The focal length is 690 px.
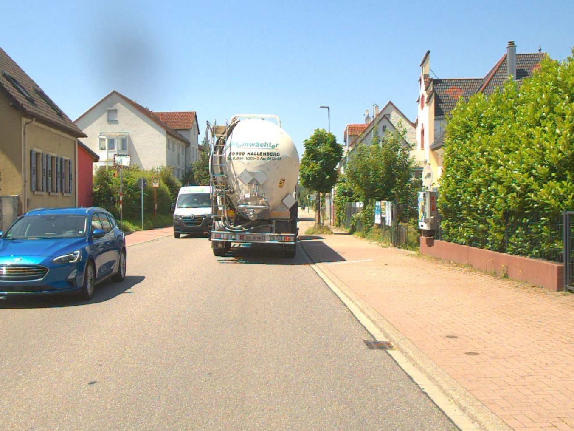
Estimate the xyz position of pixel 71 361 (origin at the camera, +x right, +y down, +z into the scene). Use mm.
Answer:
(-2143, 1383, 6754)

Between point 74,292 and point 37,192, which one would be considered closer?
point 74,292

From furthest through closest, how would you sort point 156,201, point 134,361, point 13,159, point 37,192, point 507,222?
point 156,201
point 37,192
point 13,159
point 507,222
point 134,361

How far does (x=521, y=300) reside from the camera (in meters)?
11.0

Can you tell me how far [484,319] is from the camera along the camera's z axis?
9121mm

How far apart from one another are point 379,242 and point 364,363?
19926 millimetres

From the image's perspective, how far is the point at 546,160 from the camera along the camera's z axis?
12402 millimetres

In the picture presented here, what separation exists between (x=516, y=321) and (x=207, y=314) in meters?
4.16

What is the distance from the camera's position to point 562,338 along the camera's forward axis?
25.6 feet

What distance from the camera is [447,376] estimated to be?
20.6 feet

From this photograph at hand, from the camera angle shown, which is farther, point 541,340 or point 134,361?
point 541,340

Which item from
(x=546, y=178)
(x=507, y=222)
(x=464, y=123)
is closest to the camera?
(x=546, y=178)

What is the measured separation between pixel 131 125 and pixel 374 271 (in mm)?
56772

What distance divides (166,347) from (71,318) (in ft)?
8.62

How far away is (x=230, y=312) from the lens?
32.6 ft

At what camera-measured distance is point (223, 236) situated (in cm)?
1791

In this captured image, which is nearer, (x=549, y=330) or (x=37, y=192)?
(x=549, y=330)

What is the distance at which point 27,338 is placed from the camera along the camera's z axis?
805 cm

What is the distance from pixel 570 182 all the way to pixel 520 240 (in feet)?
6.14

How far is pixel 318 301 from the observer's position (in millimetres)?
11353

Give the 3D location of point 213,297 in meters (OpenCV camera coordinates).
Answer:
(-1.27, 1.34, 11.79)

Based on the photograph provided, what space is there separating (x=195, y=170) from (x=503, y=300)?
61333 millimetres

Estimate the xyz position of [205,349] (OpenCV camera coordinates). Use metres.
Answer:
(-0.89, 1.39, 7.45)
